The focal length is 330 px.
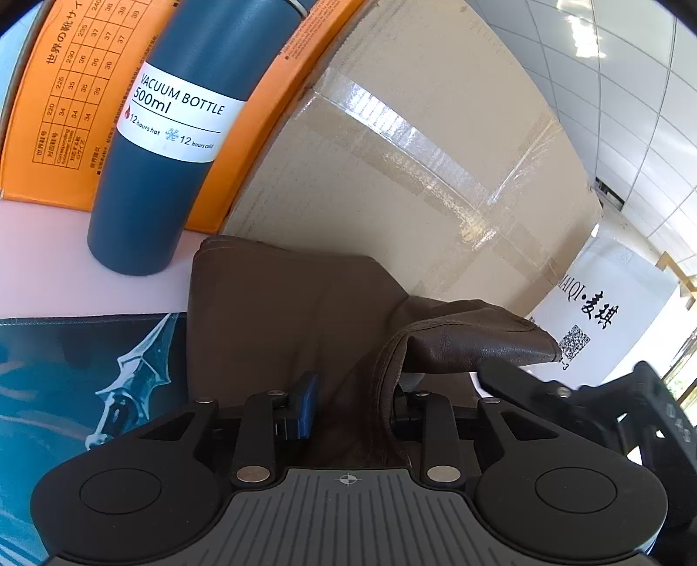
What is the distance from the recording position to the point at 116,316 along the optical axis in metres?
0.131

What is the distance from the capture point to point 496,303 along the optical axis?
416 mm

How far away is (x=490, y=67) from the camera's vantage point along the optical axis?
0.212 m

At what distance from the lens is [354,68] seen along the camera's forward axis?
0.193 meters

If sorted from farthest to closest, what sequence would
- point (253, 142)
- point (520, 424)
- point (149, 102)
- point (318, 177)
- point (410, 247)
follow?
point (410, 247), point (318, 177), point (253, 142), point (149, 102), point (520, 424)

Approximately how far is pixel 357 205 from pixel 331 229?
0.031 m

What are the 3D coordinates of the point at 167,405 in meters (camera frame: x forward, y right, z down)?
(0.117, -0.077, 0.045)

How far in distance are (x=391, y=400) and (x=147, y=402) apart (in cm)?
9.9

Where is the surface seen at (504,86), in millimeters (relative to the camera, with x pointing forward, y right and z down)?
(226, 141, -195)

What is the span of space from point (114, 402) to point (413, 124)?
26.9cm

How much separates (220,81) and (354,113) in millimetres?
123

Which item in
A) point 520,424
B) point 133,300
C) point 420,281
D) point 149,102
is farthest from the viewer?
point 420,281

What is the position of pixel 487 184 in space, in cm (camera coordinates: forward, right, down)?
(28.9, 13.7, -11.5)

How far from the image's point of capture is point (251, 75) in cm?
13.3

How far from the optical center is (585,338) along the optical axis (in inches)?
14.74

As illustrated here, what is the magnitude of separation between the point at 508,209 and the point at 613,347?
0.785ft

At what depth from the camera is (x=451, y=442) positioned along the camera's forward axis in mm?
71

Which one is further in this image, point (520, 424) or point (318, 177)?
point (318, 177)

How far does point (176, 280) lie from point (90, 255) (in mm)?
59

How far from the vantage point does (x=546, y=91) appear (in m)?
2.514

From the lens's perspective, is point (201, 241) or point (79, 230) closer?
point (79, 230)

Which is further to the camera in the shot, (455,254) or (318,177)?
(455,254)

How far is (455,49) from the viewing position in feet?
0.645
